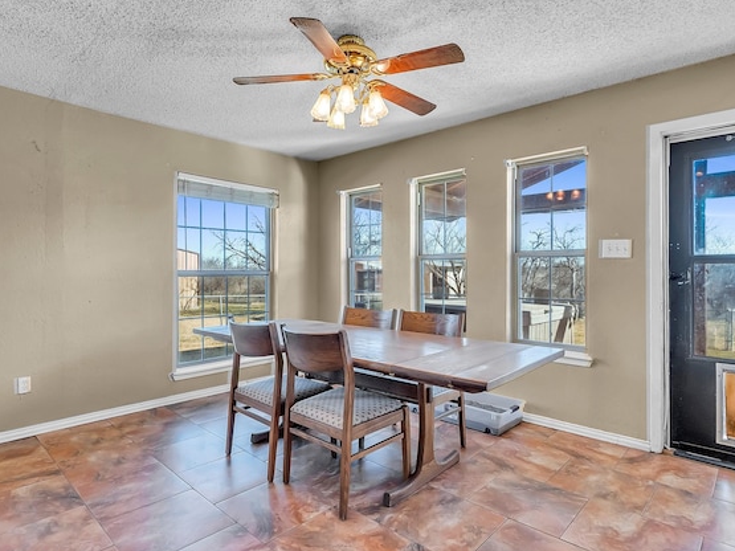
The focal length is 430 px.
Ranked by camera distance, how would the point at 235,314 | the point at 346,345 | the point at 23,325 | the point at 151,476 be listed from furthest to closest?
the point at 235,314 > the point at 23,325 > the point at 151,476 > the point at 346,345

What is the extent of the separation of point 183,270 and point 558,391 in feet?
10.7

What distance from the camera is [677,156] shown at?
2845mm

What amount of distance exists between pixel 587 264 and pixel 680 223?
585 millimetres

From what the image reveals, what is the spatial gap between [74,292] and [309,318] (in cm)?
231

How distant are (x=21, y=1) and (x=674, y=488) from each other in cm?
408

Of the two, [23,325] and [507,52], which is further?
[23,325]

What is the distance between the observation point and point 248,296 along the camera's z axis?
4.39 m

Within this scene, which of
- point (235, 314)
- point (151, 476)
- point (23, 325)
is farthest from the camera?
point (235, 314)

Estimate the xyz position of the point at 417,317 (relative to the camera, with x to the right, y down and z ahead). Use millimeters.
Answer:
(353, 294, 3068)

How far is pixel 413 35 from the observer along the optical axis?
2.28 meters

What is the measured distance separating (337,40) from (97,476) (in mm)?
2752

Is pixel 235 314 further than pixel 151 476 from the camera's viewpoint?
Yes

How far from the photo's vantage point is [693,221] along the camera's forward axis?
2804 mm

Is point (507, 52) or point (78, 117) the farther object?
point (78, 117)

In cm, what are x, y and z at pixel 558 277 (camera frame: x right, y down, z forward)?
(144, 1, 333)

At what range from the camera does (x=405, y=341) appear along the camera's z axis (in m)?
2.59

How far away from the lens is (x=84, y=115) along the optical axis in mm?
3239

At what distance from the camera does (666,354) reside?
113 inches

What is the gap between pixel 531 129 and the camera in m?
3.35

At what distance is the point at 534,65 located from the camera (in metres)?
2.67

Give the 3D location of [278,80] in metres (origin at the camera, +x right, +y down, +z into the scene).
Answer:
(-0.44, -0.97, 2.12)

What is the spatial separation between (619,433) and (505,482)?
109 cm
